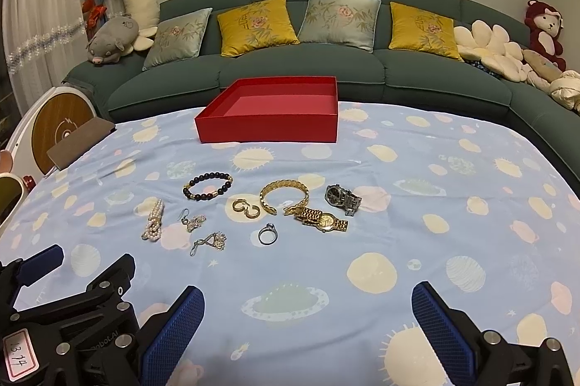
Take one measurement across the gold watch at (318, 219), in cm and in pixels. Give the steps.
Actual span ≈ 5.8 cm
Edges: (296, 212), (346, 229)
Span in pixels = √((346 − 296)² + (229 − 212)²) = 53 px
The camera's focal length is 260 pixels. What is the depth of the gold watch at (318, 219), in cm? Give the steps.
Distance from the camera = focal length × actual span / span in pixels = 260 × 5.8 / 53 = 28.5 cm
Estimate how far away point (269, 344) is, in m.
0.184
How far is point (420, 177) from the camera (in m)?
0.335
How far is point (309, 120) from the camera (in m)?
0.377
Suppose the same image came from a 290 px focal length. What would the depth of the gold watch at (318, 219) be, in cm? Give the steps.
Distance from the camera = focal length × actual span / span in pixels = 290 × 5.8 / 53 = 31.7 cm
